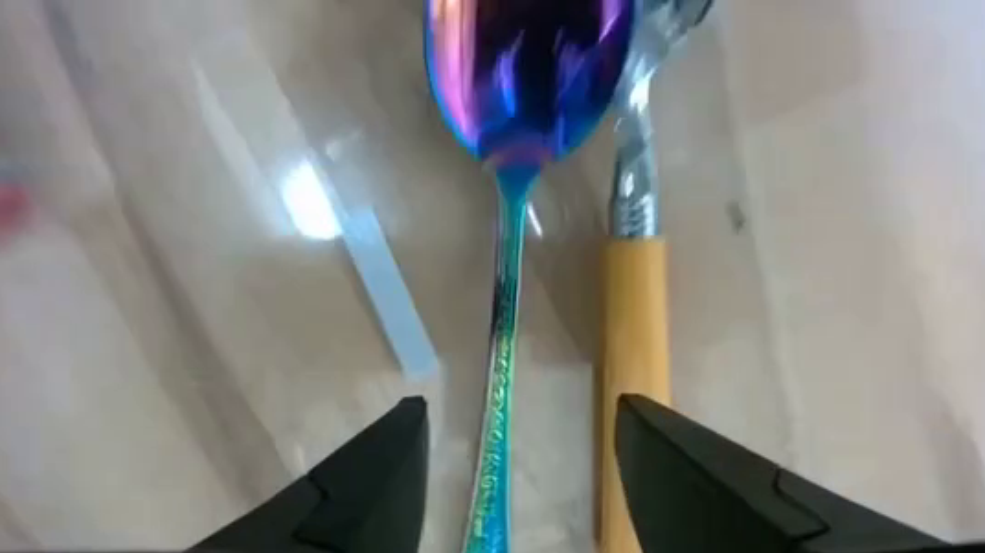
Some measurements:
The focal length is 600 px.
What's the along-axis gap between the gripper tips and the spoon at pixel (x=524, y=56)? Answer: Around 1.3 inches.
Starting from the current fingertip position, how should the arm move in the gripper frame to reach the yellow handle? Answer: Right by 1.0 inches, up by 0.6 inches, forward by 1.4 inches.
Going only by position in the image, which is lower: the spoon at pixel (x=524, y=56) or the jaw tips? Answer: The jaw tips.
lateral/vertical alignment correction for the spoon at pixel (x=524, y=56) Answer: Left by 0.1 inches, up by 2.5 inches.
